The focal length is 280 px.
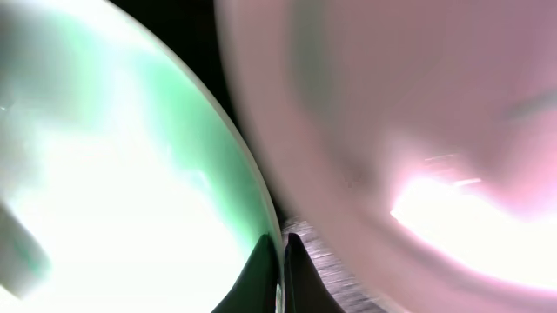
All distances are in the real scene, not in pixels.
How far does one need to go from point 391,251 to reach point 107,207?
0.383ft

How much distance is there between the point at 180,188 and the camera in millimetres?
109

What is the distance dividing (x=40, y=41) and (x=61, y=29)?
0.40 inches

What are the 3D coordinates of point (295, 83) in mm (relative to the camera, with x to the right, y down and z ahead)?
(6, -24, 92)

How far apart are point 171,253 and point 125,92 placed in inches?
2.67

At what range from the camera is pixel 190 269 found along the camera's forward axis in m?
0.120

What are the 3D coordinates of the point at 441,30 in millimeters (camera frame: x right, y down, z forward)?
(48, -36, 81)

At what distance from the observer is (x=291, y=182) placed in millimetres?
104

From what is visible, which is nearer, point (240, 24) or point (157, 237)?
point (240, 24)

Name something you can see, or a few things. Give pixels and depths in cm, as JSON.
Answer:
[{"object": "white plate", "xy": [392, 130], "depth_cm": 9.4}]

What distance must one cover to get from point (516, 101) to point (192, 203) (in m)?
0.115

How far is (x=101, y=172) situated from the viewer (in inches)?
4.38

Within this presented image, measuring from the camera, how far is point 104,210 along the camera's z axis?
0.385ft

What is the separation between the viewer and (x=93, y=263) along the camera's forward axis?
0.127 metres

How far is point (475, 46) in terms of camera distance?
81 mm

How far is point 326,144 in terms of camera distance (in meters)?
0.098

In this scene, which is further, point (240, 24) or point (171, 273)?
point (171, 273)
